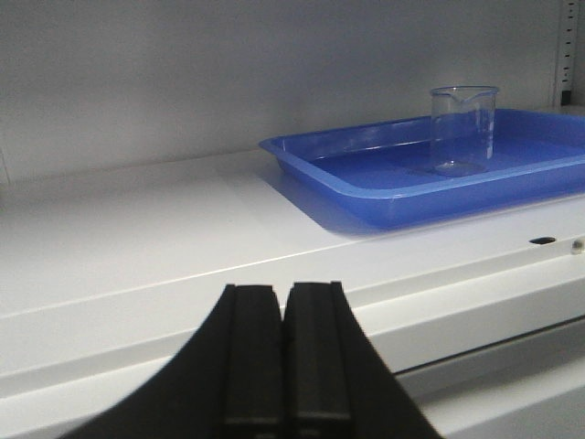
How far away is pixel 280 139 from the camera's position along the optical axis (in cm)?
51.4

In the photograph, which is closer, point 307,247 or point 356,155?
point 307,247

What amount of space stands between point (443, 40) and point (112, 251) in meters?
0.581

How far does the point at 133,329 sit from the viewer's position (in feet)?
0.737

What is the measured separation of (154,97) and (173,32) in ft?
0.274

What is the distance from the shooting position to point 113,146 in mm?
581

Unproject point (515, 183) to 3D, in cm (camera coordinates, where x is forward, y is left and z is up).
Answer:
(31.5, -16.2, 1.1)

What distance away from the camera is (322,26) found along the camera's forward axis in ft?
2.035

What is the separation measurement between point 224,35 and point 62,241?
35.3 cm

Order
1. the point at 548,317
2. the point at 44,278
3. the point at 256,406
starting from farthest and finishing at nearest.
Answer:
the point at 44,278 → the point at 548,317 → the point at 256,406

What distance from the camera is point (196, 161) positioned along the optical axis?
0.583 meters

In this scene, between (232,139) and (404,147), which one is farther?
(232,139)

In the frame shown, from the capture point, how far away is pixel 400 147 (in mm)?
544

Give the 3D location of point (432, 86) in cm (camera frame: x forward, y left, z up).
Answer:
(69.7, -23.1, 17.4)

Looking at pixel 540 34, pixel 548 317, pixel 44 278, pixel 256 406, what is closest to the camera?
pixel 256 406

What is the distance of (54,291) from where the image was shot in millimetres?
270

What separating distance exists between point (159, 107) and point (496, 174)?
16.69 inches

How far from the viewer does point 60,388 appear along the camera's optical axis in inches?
7.83

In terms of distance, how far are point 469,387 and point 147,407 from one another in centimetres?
22.9

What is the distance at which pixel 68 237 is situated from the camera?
35.7 centimetres

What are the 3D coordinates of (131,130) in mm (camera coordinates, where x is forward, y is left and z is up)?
(582, 194, 89)

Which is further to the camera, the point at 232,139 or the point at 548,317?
the point at 232,139
